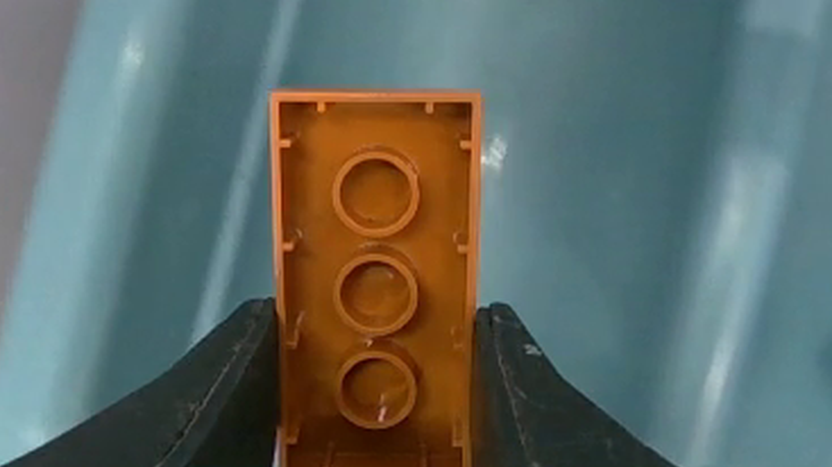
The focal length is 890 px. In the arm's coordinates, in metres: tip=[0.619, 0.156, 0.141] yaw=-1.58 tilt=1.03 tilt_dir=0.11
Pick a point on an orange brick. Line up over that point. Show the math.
Orange brick: at (375, 171)
Where the gripper would land: (366, 326)
Gap right in the picture ~ 0.005 m
Gap up in the picture ~ 0.023 m
Picture right, in the arm's axes = (cos(yaw), sin(yaw)) = (cos(-1.58), sin(-1.58)) = (-0.009, -1.000)
Picture up, in the arm's axes = (-sin(yaw), cos(yaw)) = (1.000, -0.009)
Move = gap right * picture right + gap up * picture up = 0.005 * (-0.009, -1.000) + 0.023 * (1.000, -0.009) = (0.023, -0.005) m
New position = tip + move = (0.619, 0.156) + (0.023, -0.005) = (0.642, 0.151) m
Distance to move = sqrt(0.023**2 + (-0.005)**2) = 0.024 m
Already lined up (within 0.02 m)? 0.024 >= 0.02, so no
